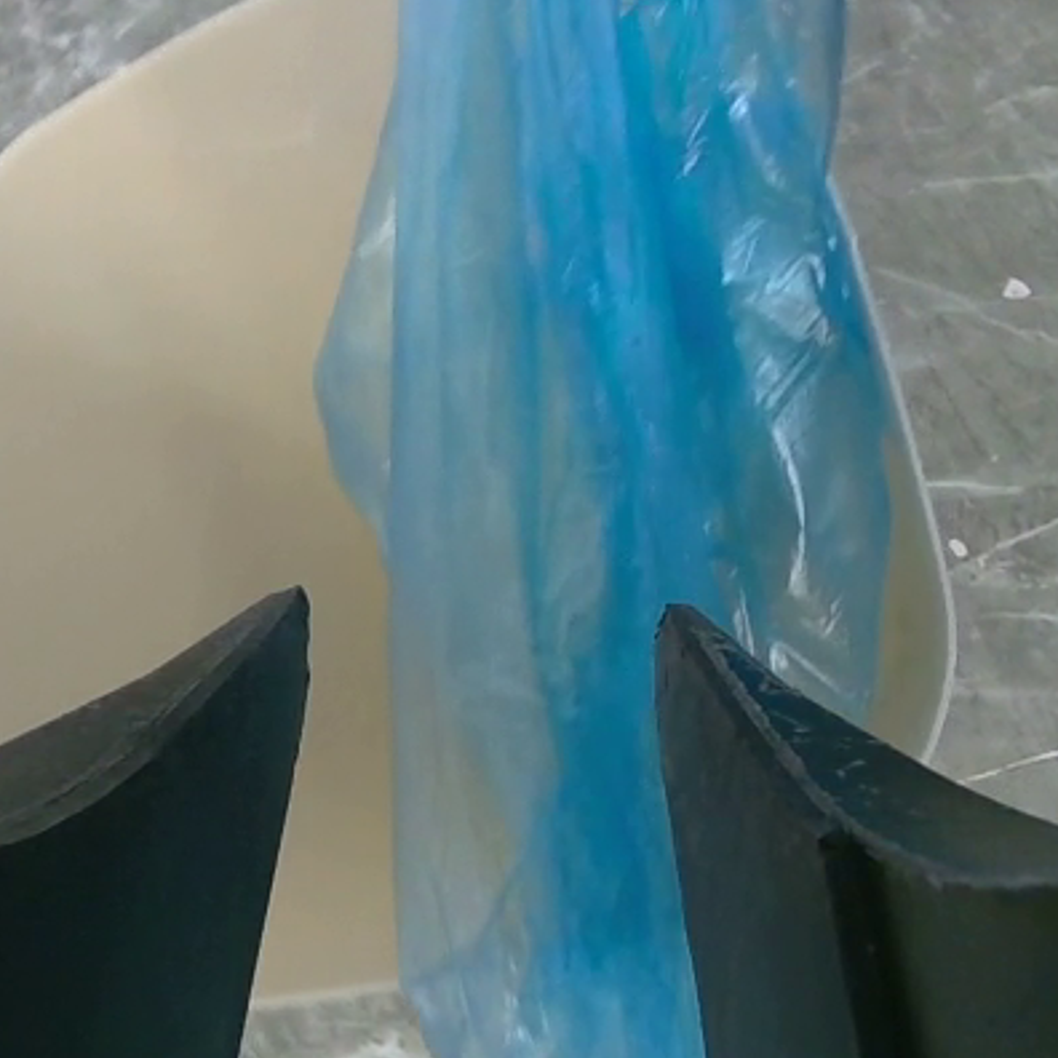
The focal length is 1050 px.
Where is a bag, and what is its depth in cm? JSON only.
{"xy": [607, 391], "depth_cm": 18.2}
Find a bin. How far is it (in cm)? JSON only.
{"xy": [100, 391], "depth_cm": 27.9}
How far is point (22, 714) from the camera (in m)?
0.23
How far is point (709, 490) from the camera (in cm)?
17.7
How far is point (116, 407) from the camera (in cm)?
28.3
